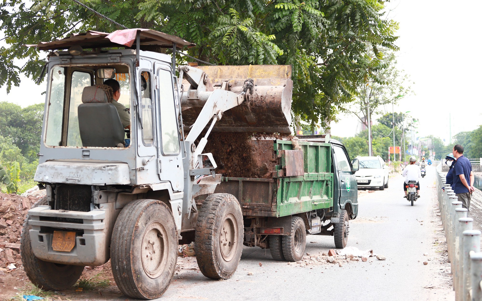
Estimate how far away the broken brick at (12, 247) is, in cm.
789.1
